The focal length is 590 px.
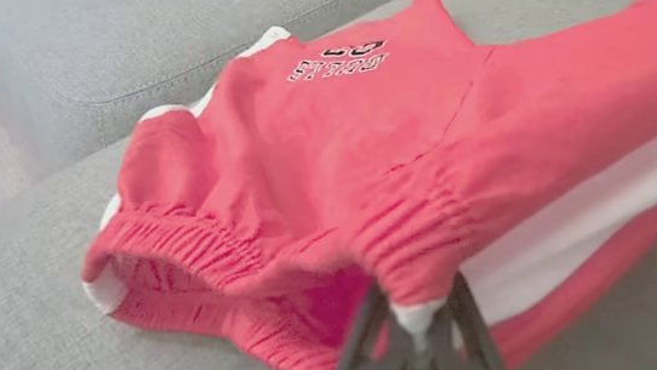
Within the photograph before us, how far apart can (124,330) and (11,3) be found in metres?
0.71

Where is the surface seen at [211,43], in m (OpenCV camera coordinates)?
(-0.105, -0.129, 0.577)

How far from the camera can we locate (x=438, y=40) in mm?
327

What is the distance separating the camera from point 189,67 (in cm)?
56.4

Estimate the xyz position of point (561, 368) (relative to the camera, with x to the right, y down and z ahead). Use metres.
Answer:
(0.074, 0.058, 0.176)

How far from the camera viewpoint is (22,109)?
2.376 feet

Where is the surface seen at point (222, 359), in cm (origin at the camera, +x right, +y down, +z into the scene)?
(-3.7, 6.2, 21.1)

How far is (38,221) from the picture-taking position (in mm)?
329

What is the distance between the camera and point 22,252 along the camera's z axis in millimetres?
303

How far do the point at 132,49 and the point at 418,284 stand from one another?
21.54 inches

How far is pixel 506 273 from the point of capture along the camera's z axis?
0.11 m

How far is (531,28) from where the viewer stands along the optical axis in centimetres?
35.4

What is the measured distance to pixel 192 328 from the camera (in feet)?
0.73

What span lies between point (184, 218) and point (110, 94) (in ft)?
1.29

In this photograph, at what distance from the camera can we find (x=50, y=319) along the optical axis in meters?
0.25

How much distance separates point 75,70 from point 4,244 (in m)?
0.32
